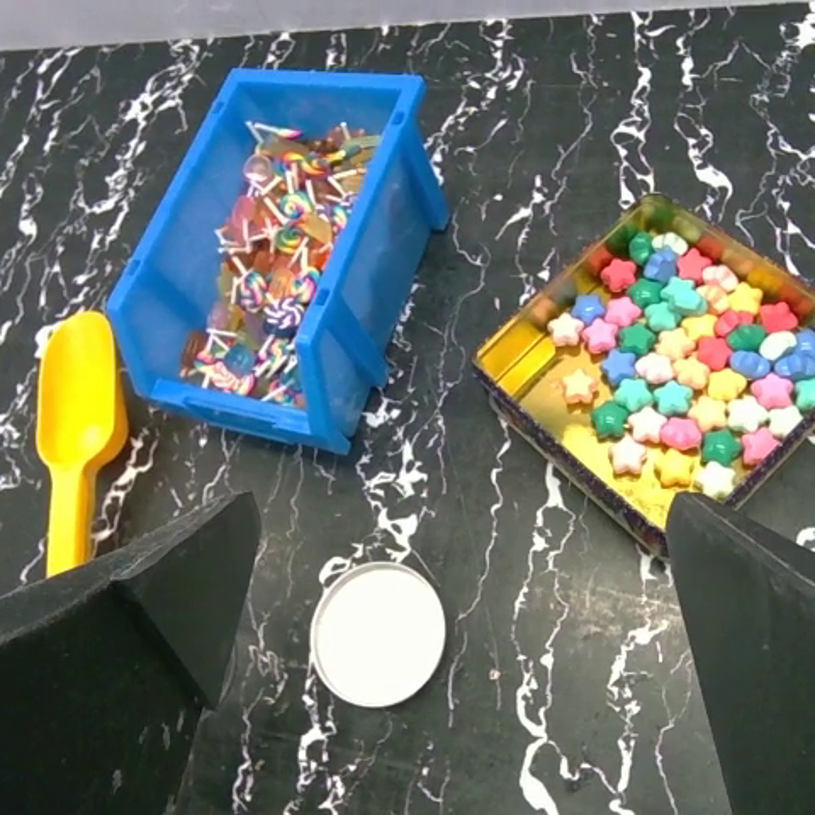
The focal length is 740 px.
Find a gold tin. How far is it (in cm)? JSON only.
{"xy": [520, 364], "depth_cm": 49.2}
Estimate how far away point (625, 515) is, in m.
0.415
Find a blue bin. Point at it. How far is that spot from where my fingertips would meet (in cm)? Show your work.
Where the fingertips would meet: at (460, 509), depth ≈ 14.9 cm
Blue bin: at (165, 292), depth ≈ 49.3 cm
Forward = object depth − fingertip depth = 49.3 − 14.9 = 34.4 cm
Right of the fingertips ≈ -20.3 cm
Down from the fingertips ≈ -10.1 cm
Total distance = √(forward² + right² + down²) = √(34.4² + (-20.3)² + (-10.1)²) = 41.2 cm
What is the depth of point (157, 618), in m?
0.103
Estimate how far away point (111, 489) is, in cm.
54.3
